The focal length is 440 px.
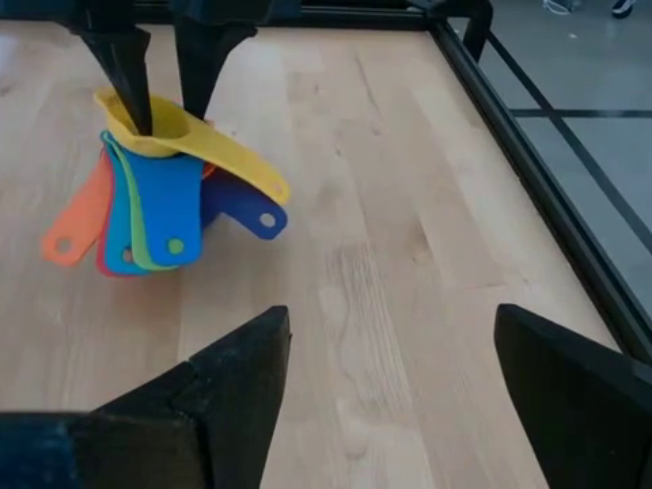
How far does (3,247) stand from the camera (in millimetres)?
321

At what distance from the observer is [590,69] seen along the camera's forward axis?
244.8 cm

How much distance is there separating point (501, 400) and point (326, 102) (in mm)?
336

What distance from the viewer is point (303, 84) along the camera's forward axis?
1.599 ft

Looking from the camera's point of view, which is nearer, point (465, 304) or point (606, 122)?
point (465, 304)

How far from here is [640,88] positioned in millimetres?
2344

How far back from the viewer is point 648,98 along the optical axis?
2.281 metres

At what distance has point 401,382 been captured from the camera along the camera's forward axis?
0.273 metres

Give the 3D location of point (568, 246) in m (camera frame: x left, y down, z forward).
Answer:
(-0.196, 0.002, 0.346)

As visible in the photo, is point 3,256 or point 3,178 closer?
point 3,256

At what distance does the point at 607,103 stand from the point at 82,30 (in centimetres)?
262.2

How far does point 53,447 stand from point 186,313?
0.886 ft

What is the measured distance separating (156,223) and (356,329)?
0.142 meters

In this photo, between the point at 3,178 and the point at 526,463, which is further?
the point at 3,178

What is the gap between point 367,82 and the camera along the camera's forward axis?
0.501 meters

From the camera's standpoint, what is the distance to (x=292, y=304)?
30.5 cm

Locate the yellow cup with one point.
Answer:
(204, 147)

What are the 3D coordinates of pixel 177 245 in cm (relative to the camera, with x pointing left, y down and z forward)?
(8.6, 0.0, 25.9)
